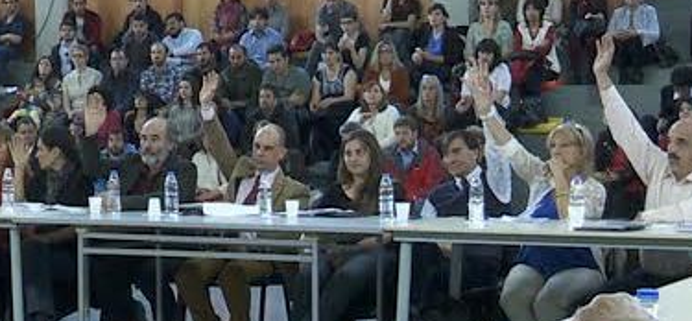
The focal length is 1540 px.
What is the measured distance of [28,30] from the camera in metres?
13.8

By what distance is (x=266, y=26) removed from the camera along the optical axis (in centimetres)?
1180

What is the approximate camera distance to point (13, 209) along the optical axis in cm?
744

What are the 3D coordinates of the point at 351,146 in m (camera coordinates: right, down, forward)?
(0.03, -0.06, 6.85)

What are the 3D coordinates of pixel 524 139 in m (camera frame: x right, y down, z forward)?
(1.15, -0.14, 9.90)

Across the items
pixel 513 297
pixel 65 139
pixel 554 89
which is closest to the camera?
pixel 513 297

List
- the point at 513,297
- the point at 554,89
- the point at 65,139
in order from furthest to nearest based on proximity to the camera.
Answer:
the point at 554,89
the point at 65,139
the point at 513,297

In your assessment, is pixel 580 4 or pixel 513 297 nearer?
pixel 513 297

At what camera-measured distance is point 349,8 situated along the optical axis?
37.9ft

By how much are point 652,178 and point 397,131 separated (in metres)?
1.66

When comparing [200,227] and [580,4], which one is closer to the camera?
[200,227]

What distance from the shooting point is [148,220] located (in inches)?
264

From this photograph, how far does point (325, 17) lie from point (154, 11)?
1.71 metres

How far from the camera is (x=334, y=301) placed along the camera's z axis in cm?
656

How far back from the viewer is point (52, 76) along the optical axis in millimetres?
12155

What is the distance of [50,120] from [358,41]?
3.15 metres

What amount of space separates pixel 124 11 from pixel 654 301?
11381 millimetres

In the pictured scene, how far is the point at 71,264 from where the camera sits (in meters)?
7.34

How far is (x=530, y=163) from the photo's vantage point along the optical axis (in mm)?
6981

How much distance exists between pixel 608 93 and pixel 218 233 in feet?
6.06

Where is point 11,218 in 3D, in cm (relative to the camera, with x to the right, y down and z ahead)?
(-149, 26, 690)

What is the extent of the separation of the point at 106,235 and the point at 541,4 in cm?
491
